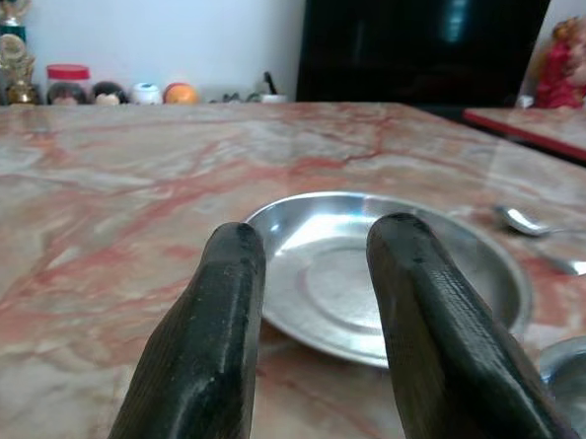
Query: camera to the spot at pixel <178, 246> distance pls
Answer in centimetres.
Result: about 32.3 cm
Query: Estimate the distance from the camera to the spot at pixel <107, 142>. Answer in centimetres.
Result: about 53.0 cm
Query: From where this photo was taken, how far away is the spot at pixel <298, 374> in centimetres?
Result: about 21.8 cm
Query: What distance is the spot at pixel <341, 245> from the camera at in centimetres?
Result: about 33.8 cm
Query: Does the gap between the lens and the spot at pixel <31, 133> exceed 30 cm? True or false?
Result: true
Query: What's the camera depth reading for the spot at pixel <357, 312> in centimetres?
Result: about 26.5 cm
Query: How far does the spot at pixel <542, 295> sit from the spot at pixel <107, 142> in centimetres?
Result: about 51.7 cm
